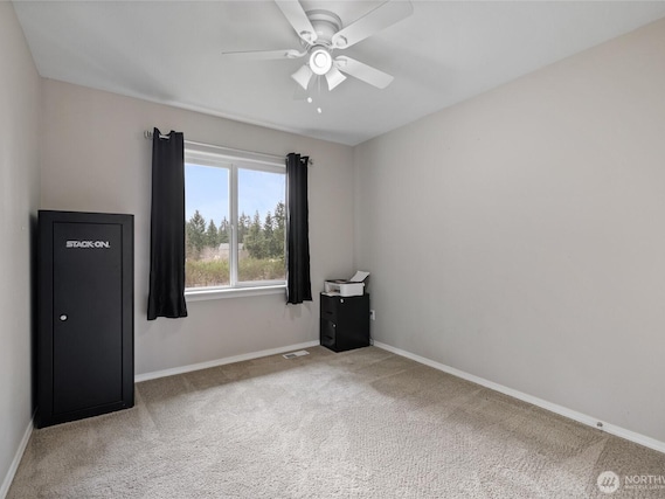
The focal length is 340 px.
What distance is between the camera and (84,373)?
7.75ft

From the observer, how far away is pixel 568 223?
2.42 metres

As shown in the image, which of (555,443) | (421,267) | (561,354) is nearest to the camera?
(555,443)

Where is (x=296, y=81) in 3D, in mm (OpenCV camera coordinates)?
(-266, -1231, 2494)

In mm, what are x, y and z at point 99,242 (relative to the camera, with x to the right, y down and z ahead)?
(-1659, -50, 2424)

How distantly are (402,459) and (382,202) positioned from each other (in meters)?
2.72

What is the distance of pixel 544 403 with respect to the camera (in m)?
2.56

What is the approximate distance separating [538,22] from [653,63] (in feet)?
2.39

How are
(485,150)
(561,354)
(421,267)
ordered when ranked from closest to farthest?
(561,354)
(485,150)
(421,267)

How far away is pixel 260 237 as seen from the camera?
3.78 metres

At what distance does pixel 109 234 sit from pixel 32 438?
136cm

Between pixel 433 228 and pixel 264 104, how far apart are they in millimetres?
2010

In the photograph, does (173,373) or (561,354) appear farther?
(173,373)

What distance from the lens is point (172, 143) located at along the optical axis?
3.07 m

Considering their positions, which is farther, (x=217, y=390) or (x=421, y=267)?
(x=421, y=267)

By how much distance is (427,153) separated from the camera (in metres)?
3.47

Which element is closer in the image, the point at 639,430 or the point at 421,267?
the point at 639,430

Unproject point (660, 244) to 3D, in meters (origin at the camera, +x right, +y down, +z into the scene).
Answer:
(1.93, -0.03, 2.02)

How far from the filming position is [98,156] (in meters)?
2.85

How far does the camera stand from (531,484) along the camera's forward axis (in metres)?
1.75

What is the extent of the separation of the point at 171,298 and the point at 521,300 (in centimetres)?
296

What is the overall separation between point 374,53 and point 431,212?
1.62 metres

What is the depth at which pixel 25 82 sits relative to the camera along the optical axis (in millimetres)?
2157
